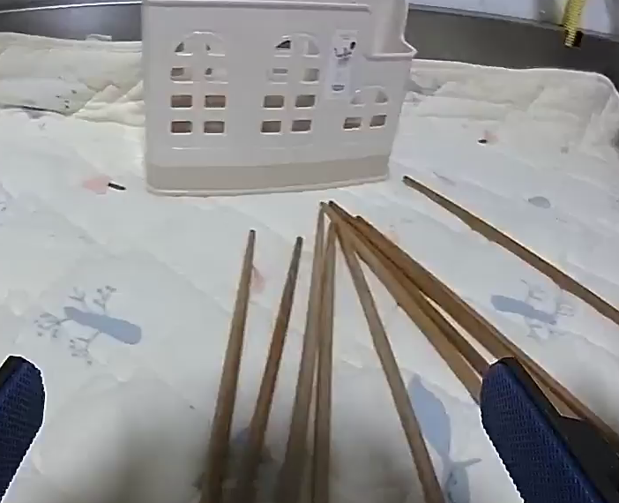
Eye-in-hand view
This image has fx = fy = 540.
viewer distance to the spot at (346, 219) (centimetres) = 37
viewer distance to the spot at (566, 355) (centimetres) = 30
viewer distance to the spot at (415, 288) (centimetres) = 32
viewer distance to the spot at (102, 477) (centimetres) = 21
